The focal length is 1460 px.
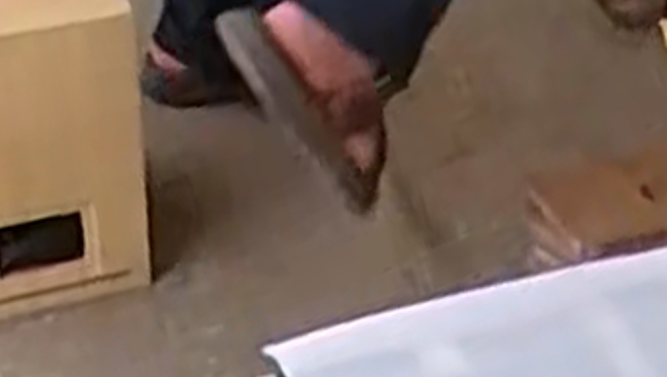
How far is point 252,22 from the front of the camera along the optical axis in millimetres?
1118

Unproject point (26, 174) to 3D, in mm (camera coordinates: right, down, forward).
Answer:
(-243, -11, 1156)

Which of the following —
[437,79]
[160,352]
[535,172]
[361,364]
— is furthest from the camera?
[437,79]

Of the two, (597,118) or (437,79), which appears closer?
(597,118)

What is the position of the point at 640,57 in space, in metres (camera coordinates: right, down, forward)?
(0.332, -0.141, 1.584)

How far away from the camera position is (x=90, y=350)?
1206 mm

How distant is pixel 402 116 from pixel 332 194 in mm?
368

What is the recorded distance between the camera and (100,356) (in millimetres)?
1198

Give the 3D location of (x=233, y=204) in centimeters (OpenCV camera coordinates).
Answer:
(-8.5, 1.3, 123.6)

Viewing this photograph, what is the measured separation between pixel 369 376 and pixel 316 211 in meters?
0.421

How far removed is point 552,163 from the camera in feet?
4.614

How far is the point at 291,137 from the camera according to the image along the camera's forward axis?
119.1 centimetres

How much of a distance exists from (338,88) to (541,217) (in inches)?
8.00

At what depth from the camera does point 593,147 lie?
141.0cm

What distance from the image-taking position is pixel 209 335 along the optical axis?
1.212 meters

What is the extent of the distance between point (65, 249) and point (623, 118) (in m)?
0.562

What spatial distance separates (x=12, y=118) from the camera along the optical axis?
1.116m

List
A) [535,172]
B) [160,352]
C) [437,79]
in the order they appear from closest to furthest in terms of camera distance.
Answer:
[160,352] < [535,172] < [437,79]

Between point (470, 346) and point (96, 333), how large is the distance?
0.480m

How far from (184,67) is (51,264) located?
0.337 meters

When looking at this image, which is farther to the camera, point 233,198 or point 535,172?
point 535,172

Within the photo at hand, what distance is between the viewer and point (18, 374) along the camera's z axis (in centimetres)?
117.3

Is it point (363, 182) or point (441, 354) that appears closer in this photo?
point (441, 354)
